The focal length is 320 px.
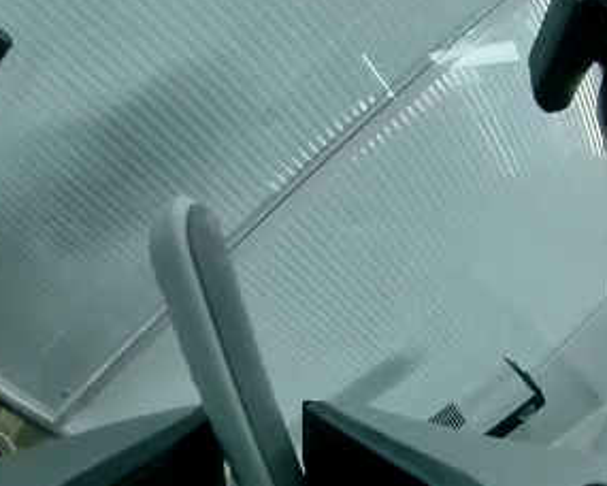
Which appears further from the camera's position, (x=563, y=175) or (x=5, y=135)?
(x=563, y=175)

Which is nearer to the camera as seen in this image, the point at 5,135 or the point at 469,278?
the point at 5,135

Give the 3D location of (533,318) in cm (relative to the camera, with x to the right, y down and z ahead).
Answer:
(81.6, 26.3, 101.2)

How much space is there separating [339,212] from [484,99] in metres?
0.428

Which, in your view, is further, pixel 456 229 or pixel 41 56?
pixel 456 229

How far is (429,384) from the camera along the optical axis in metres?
1.024

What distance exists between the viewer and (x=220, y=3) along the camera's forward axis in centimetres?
48.8

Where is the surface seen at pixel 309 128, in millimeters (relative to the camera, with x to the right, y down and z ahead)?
(15, -226, 618)

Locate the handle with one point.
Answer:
(231, 384)

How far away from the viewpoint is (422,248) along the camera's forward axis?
2.589 ft

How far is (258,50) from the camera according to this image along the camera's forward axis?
538 mm

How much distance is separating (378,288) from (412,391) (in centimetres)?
47.2

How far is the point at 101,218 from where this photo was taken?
1.969 ft

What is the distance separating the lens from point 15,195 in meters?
0.532

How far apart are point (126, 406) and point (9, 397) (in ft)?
1.309

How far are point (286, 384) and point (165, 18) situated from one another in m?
0.934

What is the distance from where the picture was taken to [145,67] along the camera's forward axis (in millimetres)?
506

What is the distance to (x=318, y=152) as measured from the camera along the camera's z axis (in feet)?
2.103
